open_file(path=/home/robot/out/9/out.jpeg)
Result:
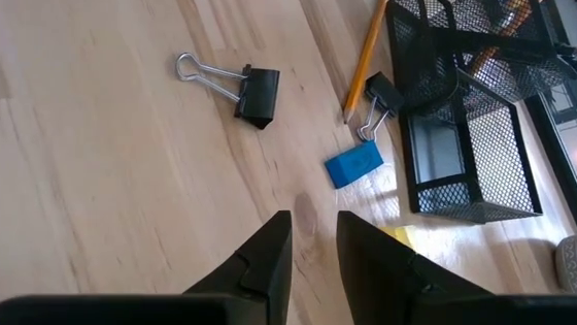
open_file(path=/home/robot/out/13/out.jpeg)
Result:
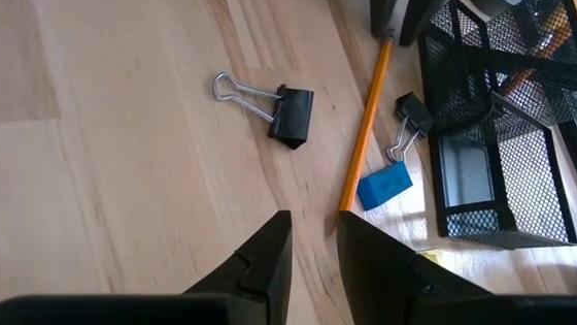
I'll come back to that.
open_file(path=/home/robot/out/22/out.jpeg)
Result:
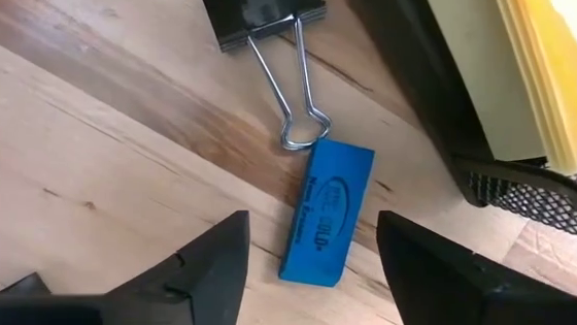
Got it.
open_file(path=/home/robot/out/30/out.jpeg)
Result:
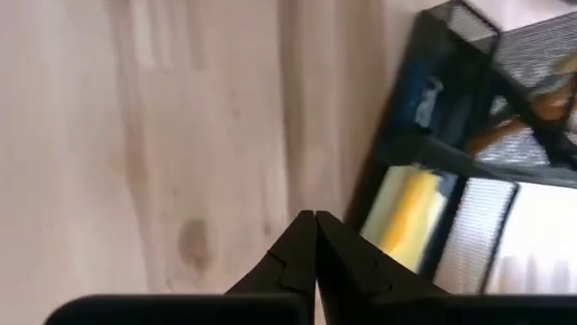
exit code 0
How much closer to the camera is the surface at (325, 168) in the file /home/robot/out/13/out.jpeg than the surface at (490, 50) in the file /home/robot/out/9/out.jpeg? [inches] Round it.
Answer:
3 in
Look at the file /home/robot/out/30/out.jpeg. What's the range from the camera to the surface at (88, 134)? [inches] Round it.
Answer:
7 in
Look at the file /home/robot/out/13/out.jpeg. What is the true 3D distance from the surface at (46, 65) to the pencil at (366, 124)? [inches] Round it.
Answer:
7 in
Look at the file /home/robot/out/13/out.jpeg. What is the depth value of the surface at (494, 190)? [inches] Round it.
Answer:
12 in
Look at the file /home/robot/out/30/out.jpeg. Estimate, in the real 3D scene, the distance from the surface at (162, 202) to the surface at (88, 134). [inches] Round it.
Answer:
2 in
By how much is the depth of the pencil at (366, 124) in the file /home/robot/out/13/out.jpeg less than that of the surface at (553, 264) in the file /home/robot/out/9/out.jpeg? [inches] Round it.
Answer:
7 in
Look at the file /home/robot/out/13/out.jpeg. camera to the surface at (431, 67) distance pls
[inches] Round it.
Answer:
12 in
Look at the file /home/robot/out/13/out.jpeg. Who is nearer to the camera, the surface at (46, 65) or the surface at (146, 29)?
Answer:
the surface at (46, 65)
